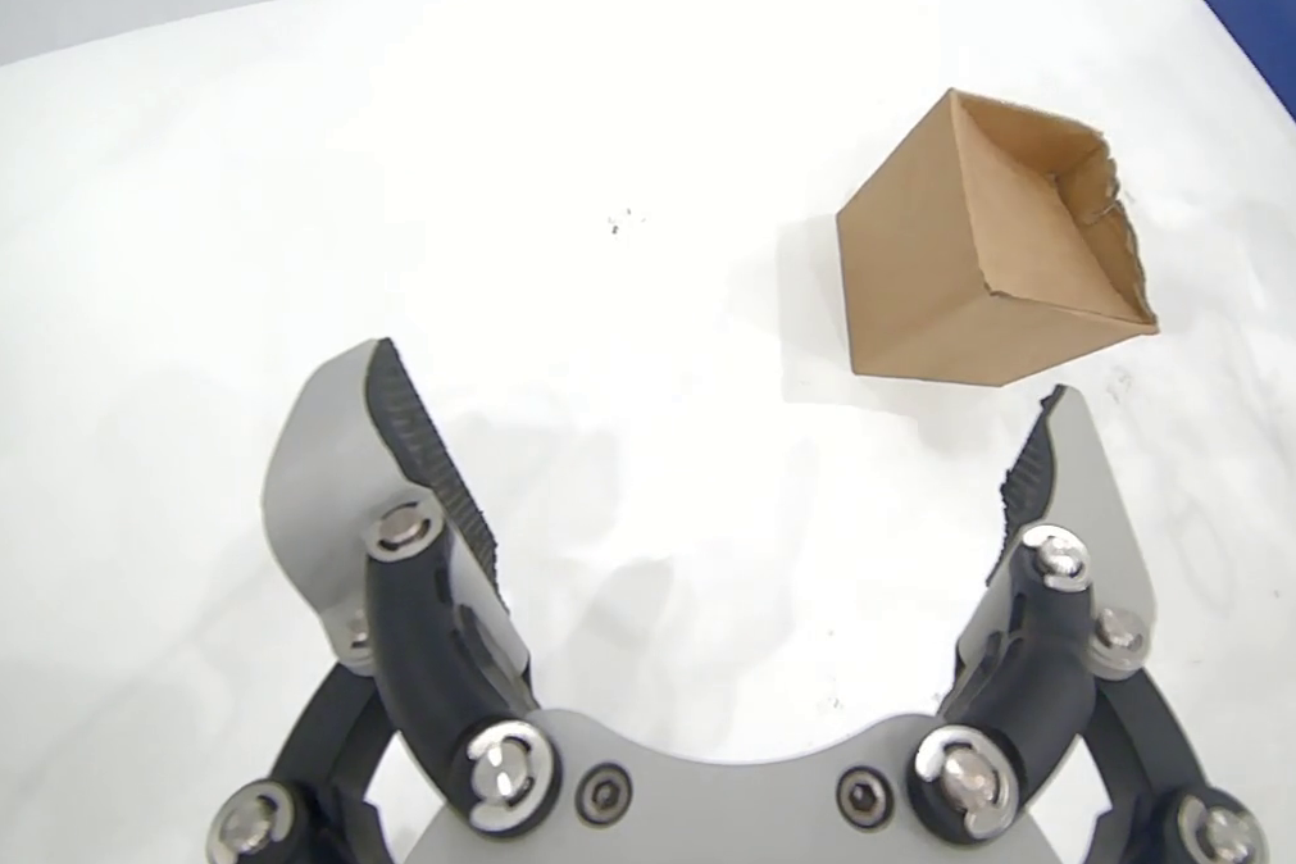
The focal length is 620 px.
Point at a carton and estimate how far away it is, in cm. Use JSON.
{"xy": [985, 281], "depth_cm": 19.4}
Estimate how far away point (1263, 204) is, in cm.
44.1
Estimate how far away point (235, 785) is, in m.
0.15
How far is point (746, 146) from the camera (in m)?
0.28
